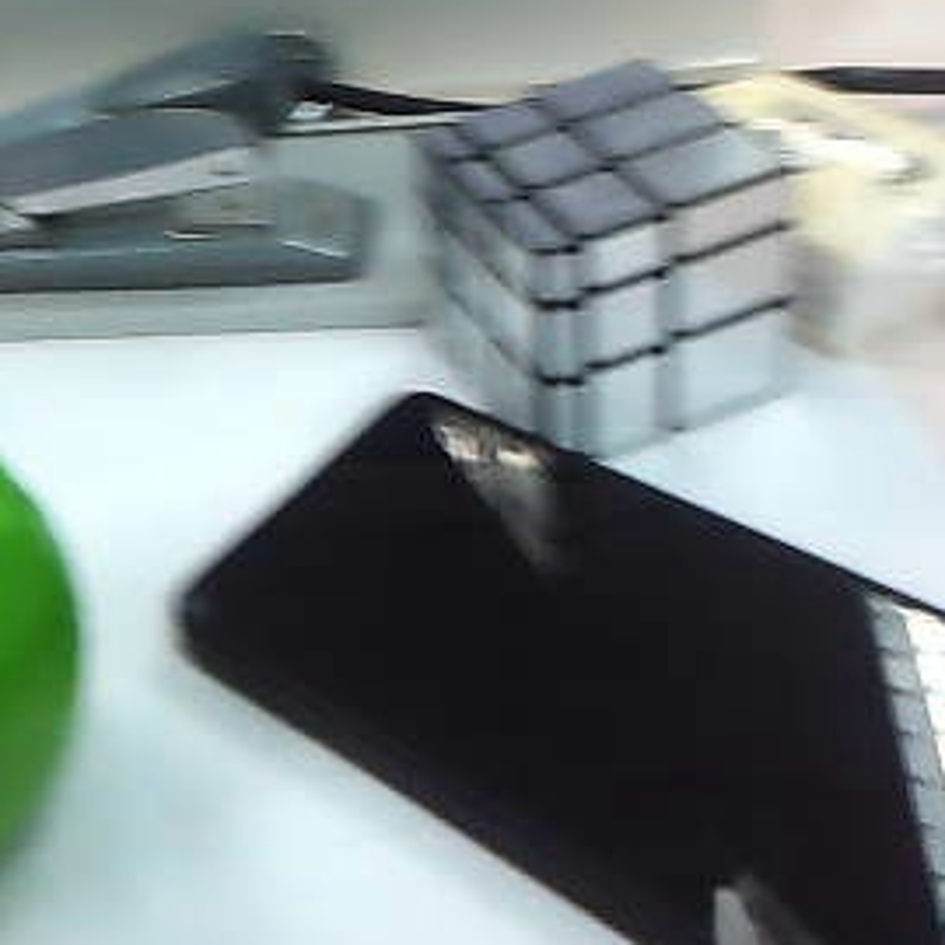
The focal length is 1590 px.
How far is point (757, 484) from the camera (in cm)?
32.1
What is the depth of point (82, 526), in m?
0.344
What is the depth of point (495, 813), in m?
0.258
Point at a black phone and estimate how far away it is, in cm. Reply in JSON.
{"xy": [659, 705], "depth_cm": 26.6}
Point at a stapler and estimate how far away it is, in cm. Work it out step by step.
Position in the image: (131, 180)
Opposite edges: (107, 78), (118, 288)
Apparent size = √((118 − 107)² + (288 − 78)²) = 210 px
Real size ≈ 5.3 cm
Distance from the camera = focal length × real size / apparent size = 1590 × 5.3 / 210 = 40.1 cm
